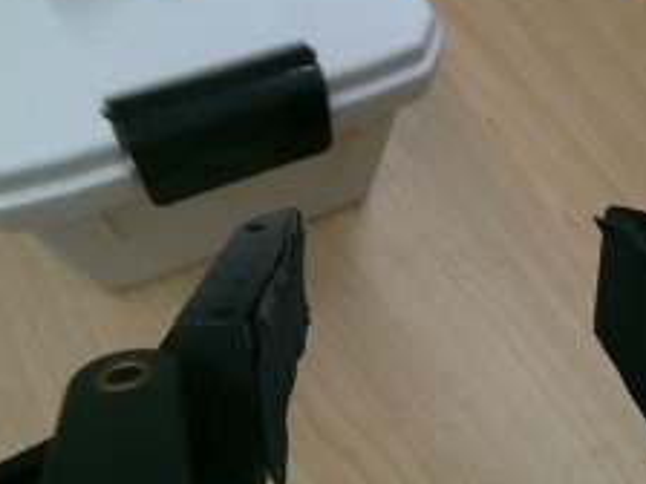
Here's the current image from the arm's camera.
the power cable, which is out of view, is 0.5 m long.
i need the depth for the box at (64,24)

213 mm from the camera.

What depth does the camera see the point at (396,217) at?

Maybe 352 mm.

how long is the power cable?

0.5 m

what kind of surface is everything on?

it's a light surface with a wood grain look.

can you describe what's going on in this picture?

a white lidded box with a black latch sits on a light wood-grain surface. two black gripper fingers reach in from the bottom and the right, with a gap between them. nothing is being held right now.

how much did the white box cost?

i can't tell its price from a photo.

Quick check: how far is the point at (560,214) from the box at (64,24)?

271 mm or so.

